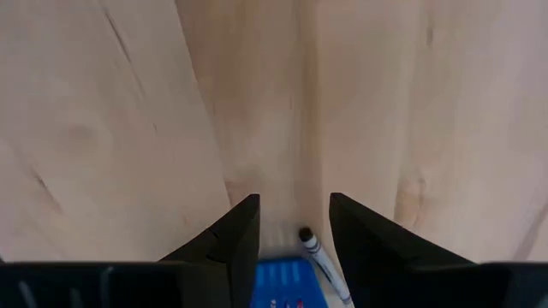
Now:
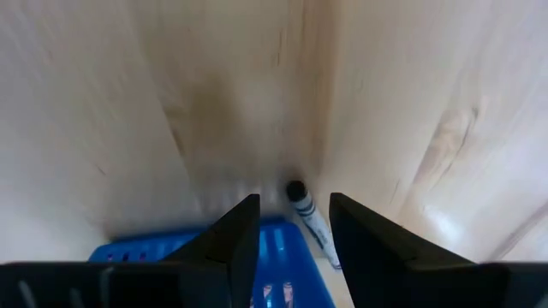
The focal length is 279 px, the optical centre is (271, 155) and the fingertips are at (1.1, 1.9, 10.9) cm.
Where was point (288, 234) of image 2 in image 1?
[302, 267]
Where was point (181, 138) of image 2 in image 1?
[232, 197]
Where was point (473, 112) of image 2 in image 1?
[420, 182]
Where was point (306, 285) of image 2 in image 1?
[314, 306]
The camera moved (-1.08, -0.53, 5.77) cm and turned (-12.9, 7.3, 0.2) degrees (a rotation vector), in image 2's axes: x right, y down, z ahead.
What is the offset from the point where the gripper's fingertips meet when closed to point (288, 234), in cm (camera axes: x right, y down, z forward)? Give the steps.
Same point in image 1: (302, 267)
Lens distortion: small
Without the rotation = (302, 267) rotated by (12.9, -7.3, -0.2) degrees = (266, 199)
Shift in y = 199 - 234 = -35 px
Pixels from centre = 199 - 155 = 44 px
Depth = (focal length * move down - pixels from centre * move ahead) / shift = (279 * (-0.53) - 44 * 5.77) / (-35) = (-147.87 - 253.88) / (-35) = -401.75 / (-35) = 11.5 cm
Right of the camera = (x - centre x) * depth / focal length = (288 - 271) * 11.5 / 279 = 0.7 cm
Down from the camera = (y - centre y) * depth / focal length = (234 - 155) * 11.5 / 279 = 3.3 cm
Offset = (right, down, depth) - fingertips = (0.7, 3.3, 11.5) - (1.1, 1.9, 10.9) = (-0.4, 1.4, 0.6) cm
Between the fingers? maybe
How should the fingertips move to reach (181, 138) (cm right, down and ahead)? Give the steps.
Same point in image 1: (232, 197)
Lens distortion: small, but the parallax is too slight for a reliable depth
Estimated depth ≈ 9.0 cm
Right of the camera = (x - centre x) * depth / focal length = (181 - 271) * 9.0 / 279 = -2.9 cm
Down from the camera = (y - centre y) * depth / focal length = (138 - 155) * 9.0 / 279 = -0.5 cm
Offset = (right, down, depth) - fingertips = (-2.9, -0.5, 9.0) - (1.1, 1.9, 10.9) = (-4.0, -2.4, -1.9) cm
Between the fingers? no
